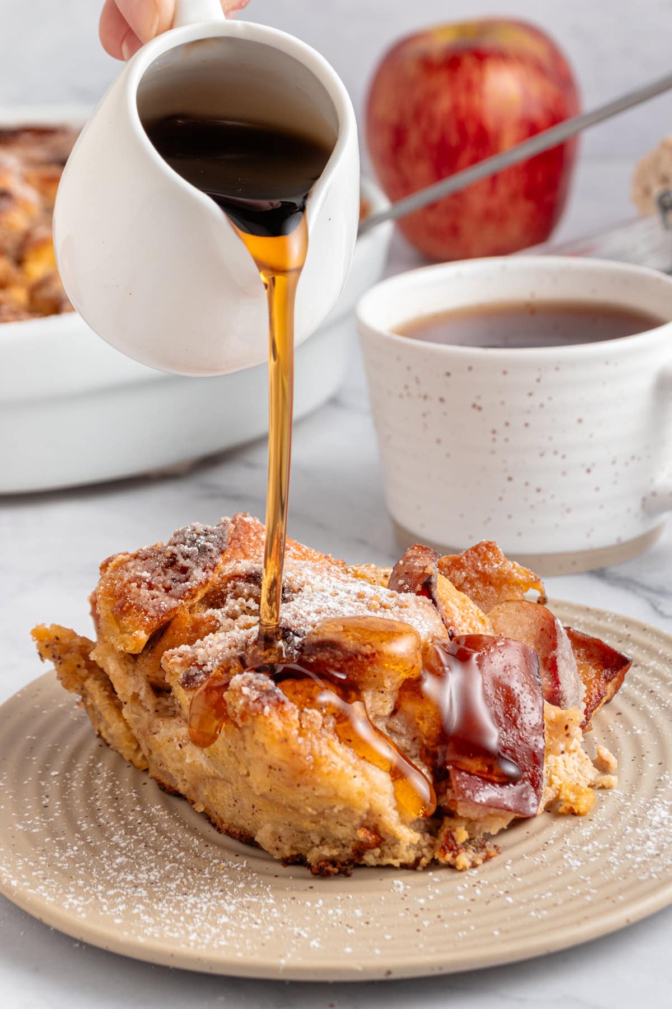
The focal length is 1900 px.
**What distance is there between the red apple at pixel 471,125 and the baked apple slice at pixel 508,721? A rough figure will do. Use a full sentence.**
A string stretched from the red apple at pixel 471,125 to the baked apple slice at pixel 508,721 would measure 392mm.

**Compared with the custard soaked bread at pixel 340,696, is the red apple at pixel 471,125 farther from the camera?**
Yes

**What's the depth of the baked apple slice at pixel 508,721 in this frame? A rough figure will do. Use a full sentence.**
From where the picture was taken, the baked apple slice at pixel 508,721 is about 321mm away.

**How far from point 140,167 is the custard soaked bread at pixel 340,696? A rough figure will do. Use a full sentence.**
The distance of the custard soaked bread at pixel 340,696 from point 140,167 is about 92mm.

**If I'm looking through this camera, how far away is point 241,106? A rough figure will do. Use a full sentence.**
Point 241,106 lies at roughly 328mm from the camera.

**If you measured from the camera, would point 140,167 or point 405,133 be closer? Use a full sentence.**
Depth-wise, of point 140,167 and point 405,133, the nearer is point 140,167.

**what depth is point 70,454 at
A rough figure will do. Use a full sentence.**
Point 70,454 lies at roughly 504mm from the camera.

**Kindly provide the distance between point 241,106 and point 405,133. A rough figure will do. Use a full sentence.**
Point 405,133 lies at a distance from point 241,106 of about 368mm.

